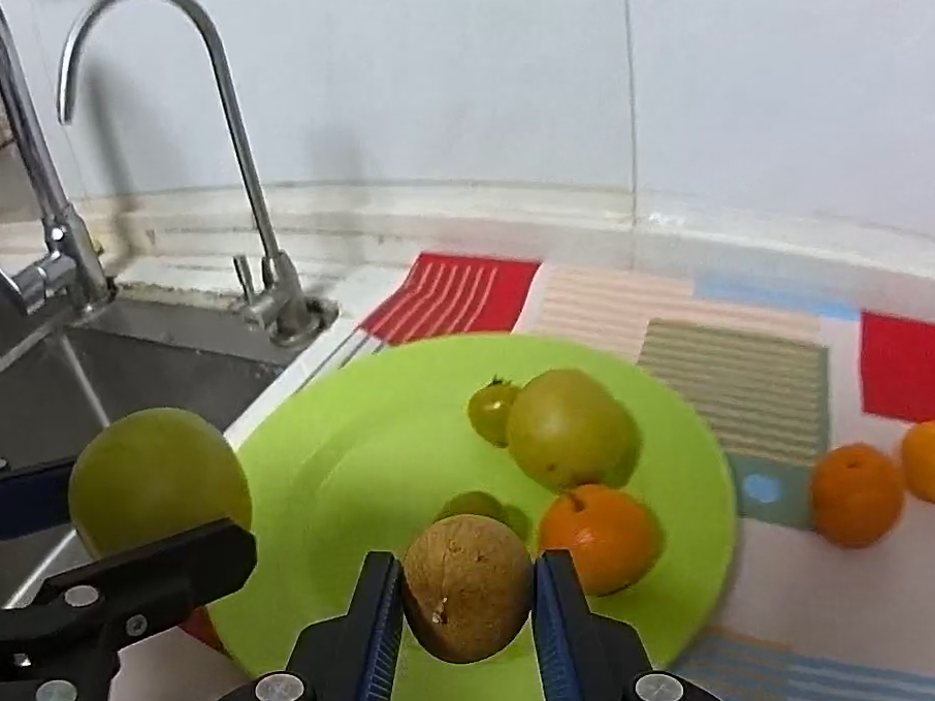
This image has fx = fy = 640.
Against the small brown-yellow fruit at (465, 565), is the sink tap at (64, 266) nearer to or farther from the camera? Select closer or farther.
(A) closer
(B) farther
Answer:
B
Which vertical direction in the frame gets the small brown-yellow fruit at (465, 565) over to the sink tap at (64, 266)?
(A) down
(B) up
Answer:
B
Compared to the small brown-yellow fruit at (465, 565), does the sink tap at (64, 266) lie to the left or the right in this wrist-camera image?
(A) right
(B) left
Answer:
B
